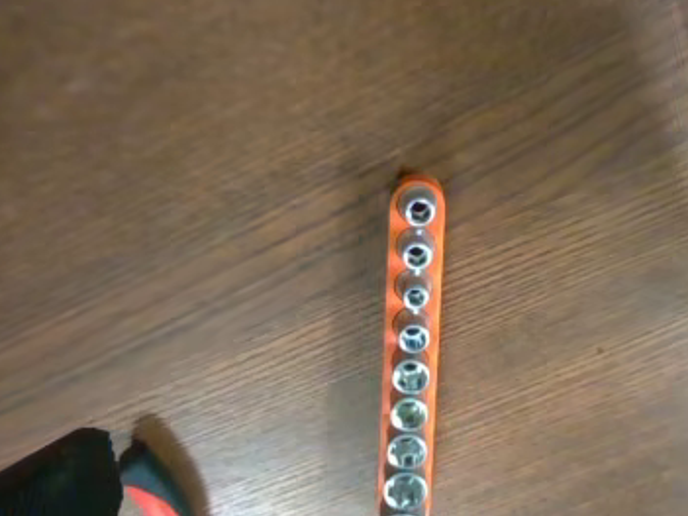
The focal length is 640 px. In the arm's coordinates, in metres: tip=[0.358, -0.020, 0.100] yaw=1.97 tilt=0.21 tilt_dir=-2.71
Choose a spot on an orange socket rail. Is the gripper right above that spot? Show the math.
Orange socket rail: pixel (418, 206)
Going straight down, the gripper lands at: (423, 271)
Error right in the picture ~ -0.002 m
Error up in the picture ~ 0.019 m
Picture right, in the arm's axes = (cos(yaw), sin(yaw)) = (cos(1.97), sin(1.97)) = (-0.389, 0.921)
Picture up, in the arm's axes = (-sin(yaw), cos(yaw)) = (-0.921, -0.389)
Move = error right * picture right + error up * picture up = -0.002 * (-0.389, 0.921) + 0.019 * (-0.921, -0.389) = (-0.017, -0.009) m
New position = tip + move = (0.358, -0.020) + (-0.017, -0.009) = (0.341, -0.029) m
Distance to move = sqrt((-0.017)**2 + (-0.009)**2) = 0.019 m
Lined up (within 0.02 m)? 0.019 < 0.02, so yes
